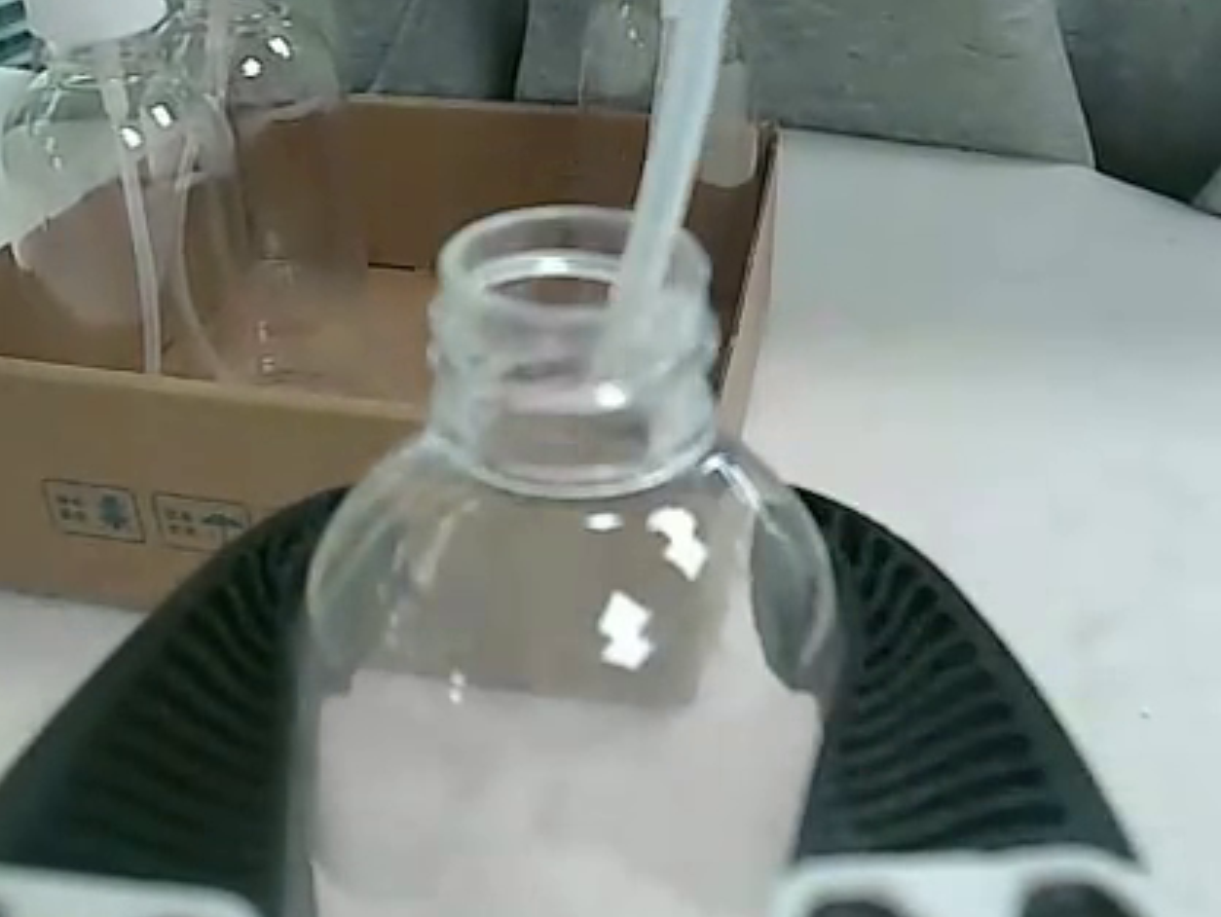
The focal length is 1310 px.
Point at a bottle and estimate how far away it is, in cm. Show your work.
Position in the image: (568, 658)
Opposite edges: (308, 594), (836, 629)
Span in the image = √((836 − 308)² + (629 − 594)²) = 529 px
Real span ≈ 4.6 cm
Distance = focal length × real span / span in the image = 1310 × 4.6 / 529 = 11.4 cm
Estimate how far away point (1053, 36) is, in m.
0.465
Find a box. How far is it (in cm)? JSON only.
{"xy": [56, 477], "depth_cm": 25.6}
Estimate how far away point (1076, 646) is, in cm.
27.0
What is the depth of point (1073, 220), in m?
0.455
